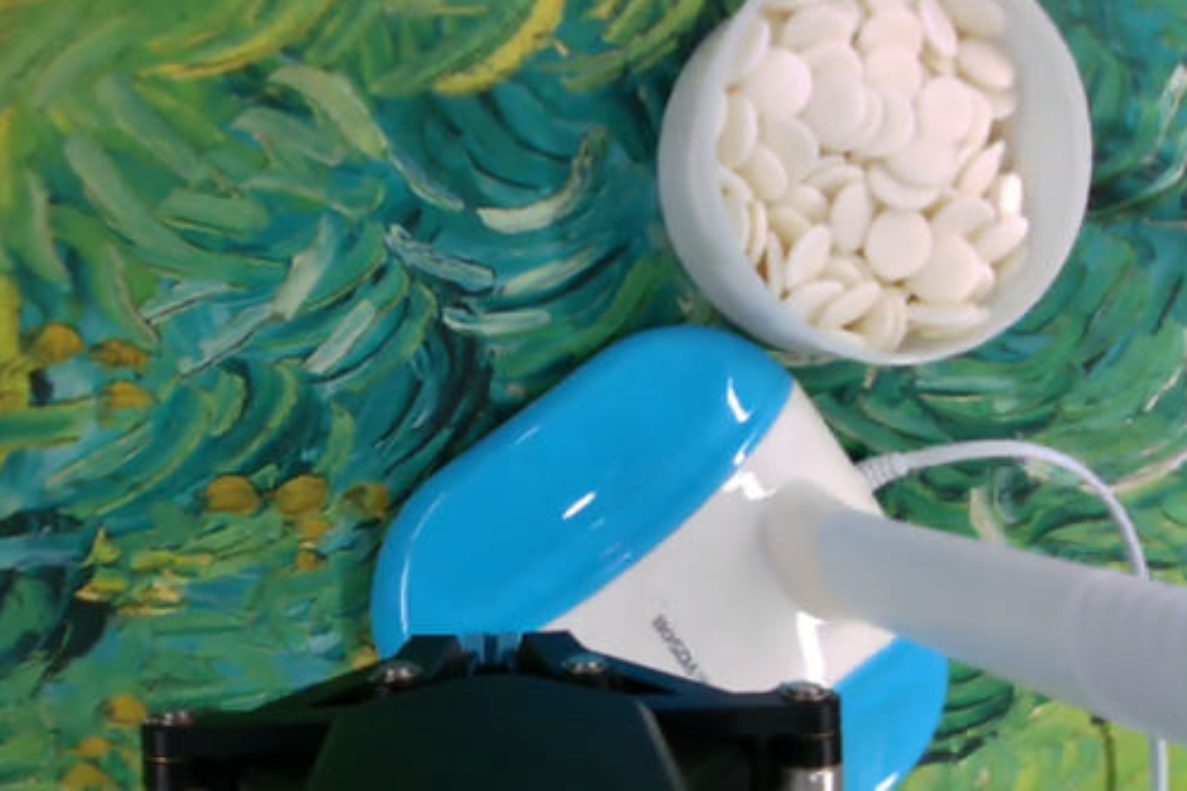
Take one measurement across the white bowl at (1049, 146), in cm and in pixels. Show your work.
True size ≈ 13.9 cm
Opposite edges: (727, 313), (1038, 2)
Size in pixels = √((1038 - 727)² + (313 - 2)²) = 440 px
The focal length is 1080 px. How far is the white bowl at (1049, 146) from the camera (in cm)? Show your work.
Depth = focal length · true size / size in pixels = 1080 · 13.9 / 440 = 34.1 cm
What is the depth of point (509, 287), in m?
0.34
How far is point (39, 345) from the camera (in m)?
0.31
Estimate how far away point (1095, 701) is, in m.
0.22
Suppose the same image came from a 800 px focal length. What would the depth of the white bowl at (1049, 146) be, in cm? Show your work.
Depth = focal length · true size / size in pixels = 800 · 13.9 / 440 = 25.3 cm
